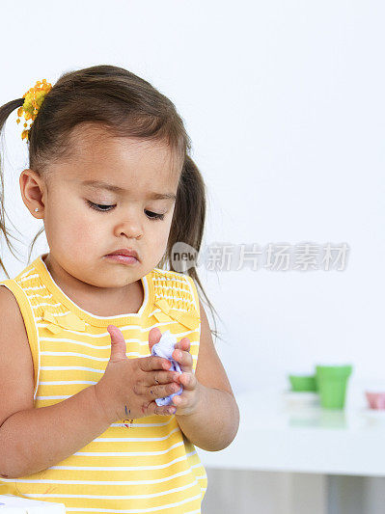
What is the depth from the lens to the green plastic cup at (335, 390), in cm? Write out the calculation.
Edges: (333, 365), (333, 410)
Actual size parallel to the image plane ≈ 6.3 cm
Apparent size = 410 - 365 = 45 px
Focal length ≈ 2520 px
Distance from the camera = focal length * actual size / apparent size = 2520 * 6.3 / 45 = 352.8 cm
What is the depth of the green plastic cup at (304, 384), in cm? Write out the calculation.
Edges: (289, 383), (317, 384)
Actual size parallel to the image plane ≈ 4.0 cm
Apparent size = sqrt((317 - 289)^2 + (384 - 383)^2) = 28 px
Distance from the camera = focal length * actual size / apparent size = 2520 * 4.0 / 28 = 360.0 cm
